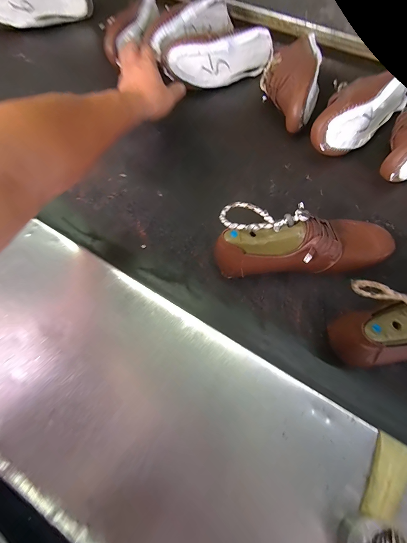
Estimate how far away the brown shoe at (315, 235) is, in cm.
34.6
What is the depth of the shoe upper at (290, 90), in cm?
50.0
